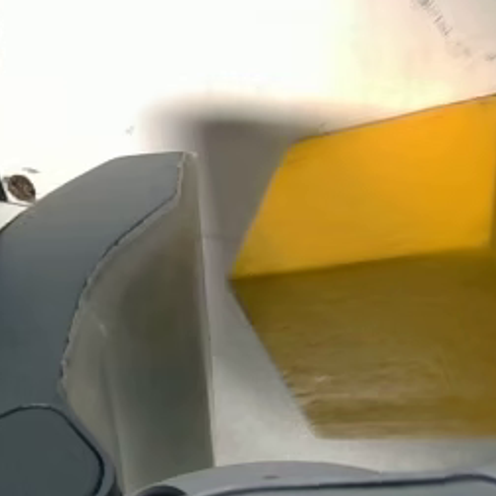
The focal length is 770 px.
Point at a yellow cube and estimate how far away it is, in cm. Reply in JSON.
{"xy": [396, 268], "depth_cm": 10.7}
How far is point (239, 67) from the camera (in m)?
0.141
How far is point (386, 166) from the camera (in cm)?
12.4
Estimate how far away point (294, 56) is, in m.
0.136
